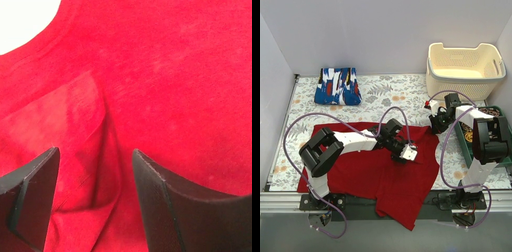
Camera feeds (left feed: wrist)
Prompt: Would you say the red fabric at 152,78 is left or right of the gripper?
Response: Right

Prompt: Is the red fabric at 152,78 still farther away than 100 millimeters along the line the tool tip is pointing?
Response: No

